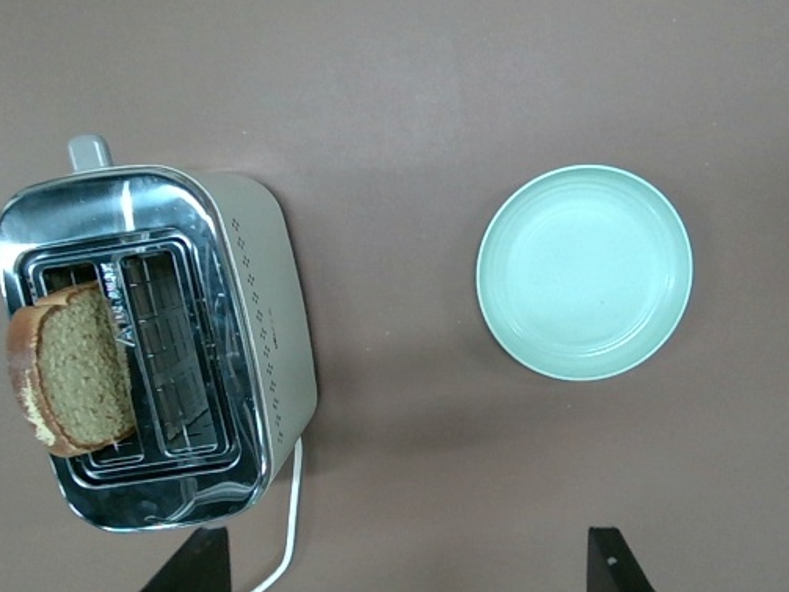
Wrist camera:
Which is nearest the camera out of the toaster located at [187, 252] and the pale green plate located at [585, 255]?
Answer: toaster
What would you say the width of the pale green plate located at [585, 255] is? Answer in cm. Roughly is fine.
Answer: 20
